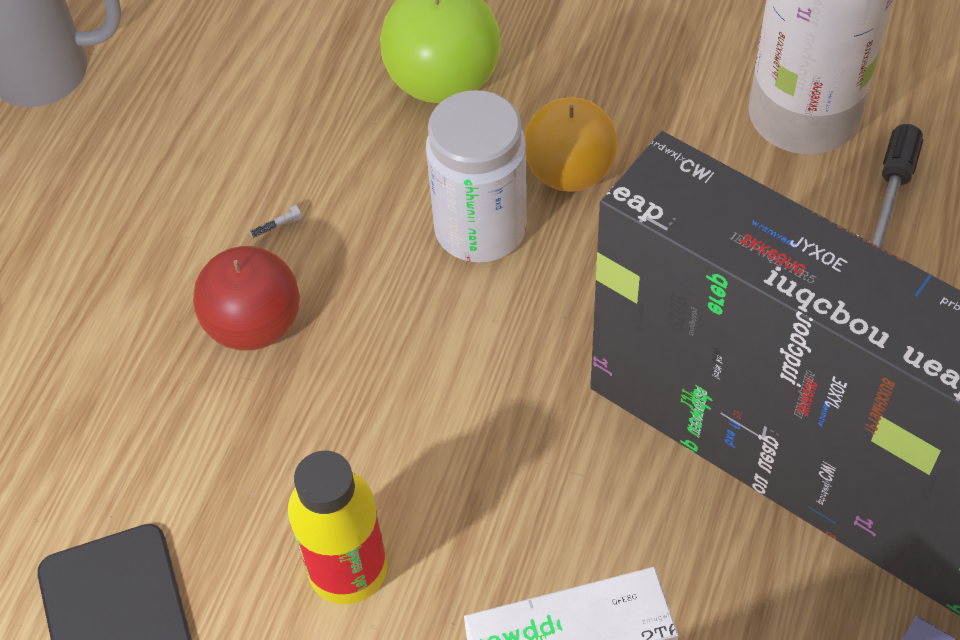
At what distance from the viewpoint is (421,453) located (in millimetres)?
925

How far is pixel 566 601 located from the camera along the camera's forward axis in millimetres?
711

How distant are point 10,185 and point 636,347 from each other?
1.491 feet

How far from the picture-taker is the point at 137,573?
0.88 meters

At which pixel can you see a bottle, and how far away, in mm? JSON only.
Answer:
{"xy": [337, 529], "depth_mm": 802}

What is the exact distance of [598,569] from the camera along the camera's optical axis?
881 mm

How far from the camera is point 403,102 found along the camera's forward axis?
3.515 feet

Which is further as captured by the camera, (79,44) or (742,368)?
(79,44)

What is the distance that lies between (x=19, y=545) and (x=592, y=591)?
0.37 metres

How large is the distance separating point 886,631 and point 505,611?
0.26 metres

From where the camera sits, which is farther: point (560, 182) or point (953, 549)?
point (560, 182)

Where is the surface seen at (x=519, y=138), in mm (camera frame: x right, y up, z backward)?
(24, 108, -920)

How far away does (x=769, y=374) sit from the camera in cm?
80.0

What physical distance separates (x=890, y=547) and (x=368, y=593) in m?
0.29

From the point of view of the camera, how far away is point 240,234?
1.02 m

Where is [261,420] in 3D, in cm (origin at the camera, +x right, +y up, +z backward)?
(-13.3, -6.1, -94.1)

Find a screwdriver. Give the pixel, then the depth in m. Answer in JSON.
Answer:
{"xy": [897, 171], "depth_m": 1.003}

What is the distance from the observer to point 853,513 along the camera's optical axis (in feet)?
2.79
